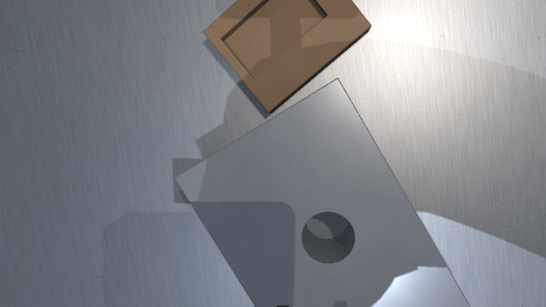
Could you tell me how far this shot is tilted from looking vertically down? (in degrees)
9
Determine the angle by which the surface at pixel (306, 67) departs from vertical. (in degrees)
90
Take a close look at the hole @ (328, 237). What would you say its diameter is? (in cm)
2.4
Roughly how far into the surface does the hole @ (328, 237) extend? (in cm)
3.6
